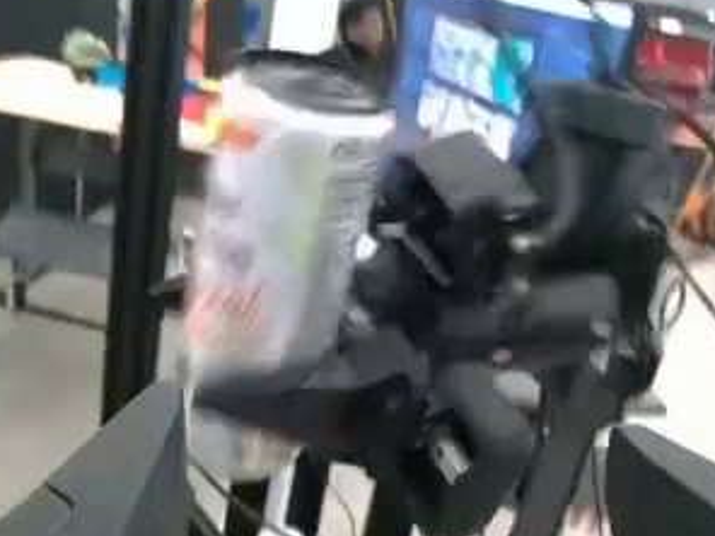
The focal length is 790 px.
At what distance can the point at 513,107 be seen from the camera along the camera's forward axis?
1.117 meters

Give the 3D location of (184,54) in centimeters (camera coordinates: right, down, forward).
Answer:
(-12.1, -15.0, 56.1)

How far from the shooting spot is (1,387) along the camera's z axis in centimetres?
265.1

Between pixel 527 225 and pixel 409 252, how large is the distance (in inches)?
1.98

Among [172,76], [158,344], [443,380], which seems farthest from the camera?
[158,344]

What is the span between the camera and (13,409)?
255.0 centimetres

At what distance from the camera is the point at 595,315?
1.144ft

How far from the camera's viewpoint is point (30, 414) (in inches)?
100.03

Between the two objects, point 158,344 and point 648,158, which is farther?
point 158,344

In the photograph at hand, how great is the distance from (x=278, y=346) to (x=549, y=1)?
897mm

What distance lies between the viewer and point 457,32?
129.8 cm

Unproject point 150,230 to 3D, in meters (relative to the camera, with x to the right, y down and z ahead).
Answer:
(-0.155, -0.028, 0.591)

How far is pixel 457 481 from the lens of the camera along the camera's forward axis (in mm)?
318

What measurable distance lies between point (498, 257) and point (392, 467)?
0.321ft

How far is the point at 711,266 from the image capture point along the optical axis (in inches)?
214.29

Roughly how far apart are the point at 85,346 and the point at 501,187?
9.756 feet

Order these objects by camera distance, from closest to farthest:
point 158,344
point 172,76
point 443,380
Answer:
point 443,380, point 172,76, point 158,344

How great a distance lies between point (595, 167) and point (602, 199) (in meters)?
0.015

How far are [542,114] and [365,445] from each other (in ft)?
0.598

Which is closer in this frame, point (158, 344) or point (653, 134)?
point (653, 134)

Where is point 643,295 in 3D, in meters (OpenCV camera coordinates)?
(0.142, 0.014, 0.383)

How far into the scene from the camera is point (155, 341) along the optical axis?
62.7cm
